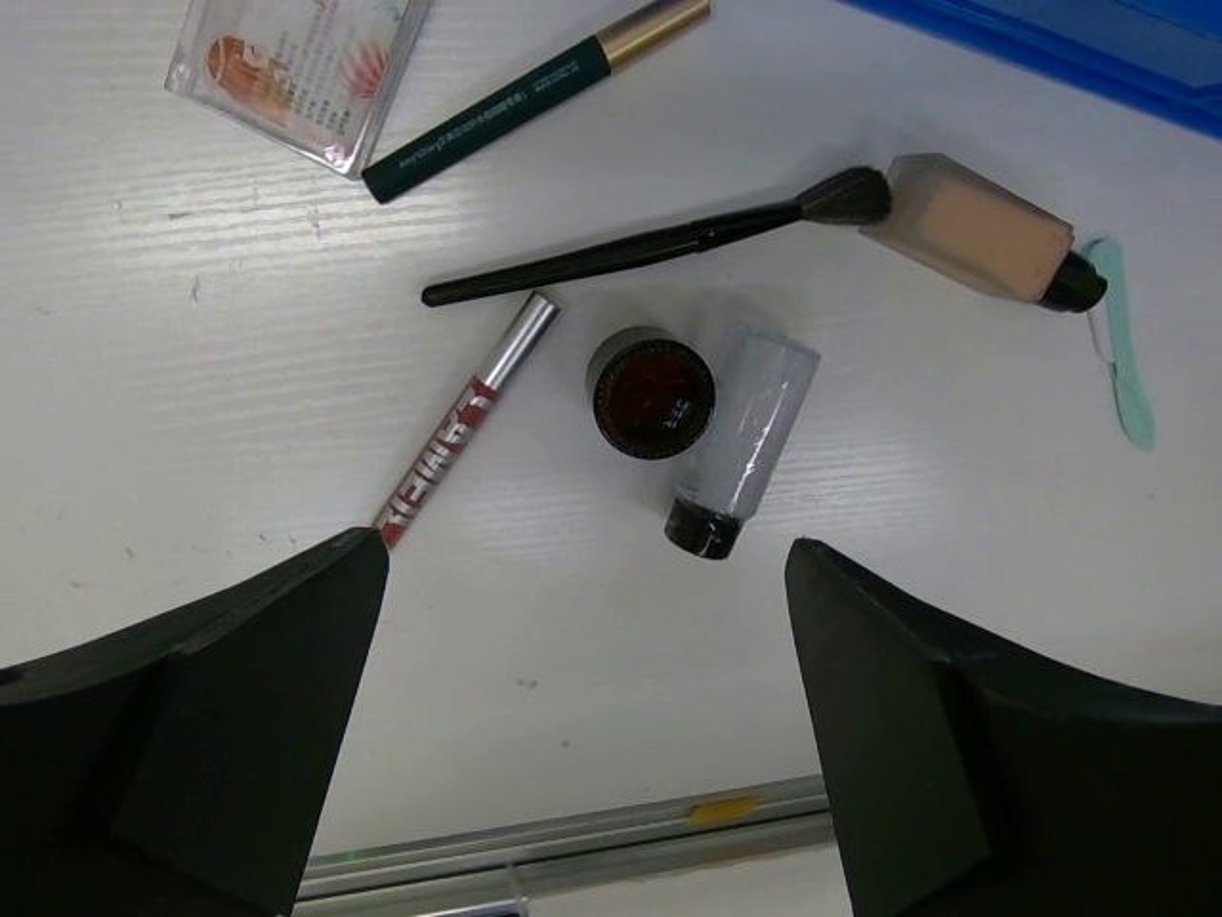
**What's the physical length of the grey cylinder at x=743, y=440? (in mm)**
About 90mm, I think.

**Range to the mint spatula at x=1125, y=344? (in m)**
0.327m.

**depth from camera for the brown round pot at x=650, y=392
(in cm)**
27.3cm.

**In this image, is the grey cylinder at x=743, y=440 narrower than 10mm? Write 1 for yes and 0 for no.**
0

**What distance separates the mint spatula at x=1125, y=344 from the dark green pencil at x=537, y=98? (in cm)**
About 27.2cm apart.

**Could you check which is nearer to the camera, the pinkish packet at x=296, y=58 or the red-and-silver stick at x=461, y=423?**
The pinkish packet, it seems.

